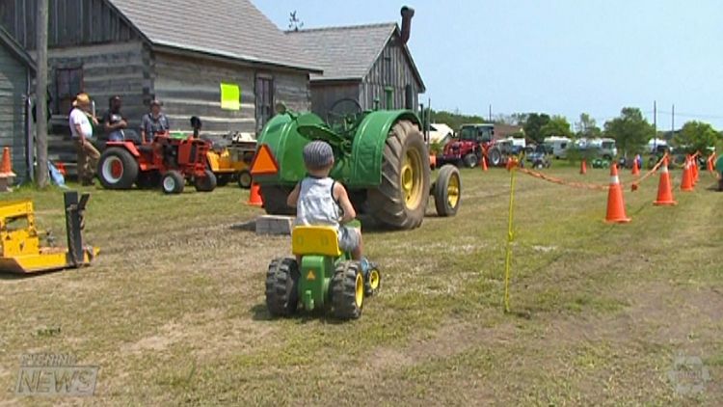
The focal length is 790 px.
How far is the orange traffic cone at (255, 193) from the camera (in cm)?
1253.1
